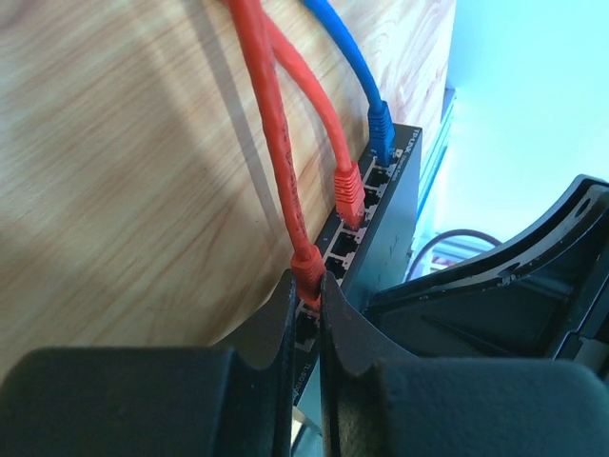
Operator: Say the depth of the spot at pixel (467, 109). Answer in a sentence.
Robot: In camera coordinates, the spot at pixel (467, 109) has a depth of 48.6cm.
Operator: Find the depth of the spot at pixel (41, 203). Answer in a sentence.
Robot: In camera coordinates, the spot at pixel (41, 203) has a depth of 6.2cm.
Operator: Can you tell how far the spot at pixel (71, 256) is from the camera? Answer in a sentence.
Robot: From the viewpoint of this photo, the spot at pixel (71, 256) is 6.9cm away.
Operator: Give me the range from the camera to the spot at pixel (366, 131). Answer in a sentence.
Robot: The photo places the spot at pixel (366, 131) at a depth of 20.0cm.
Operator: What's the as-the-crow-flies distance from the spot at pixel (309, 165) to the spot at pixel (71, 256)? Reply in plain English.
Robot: Straight-line distance, the spot at pixel (309, 165) to the spot at pixel (71, 256): 9.7cm.
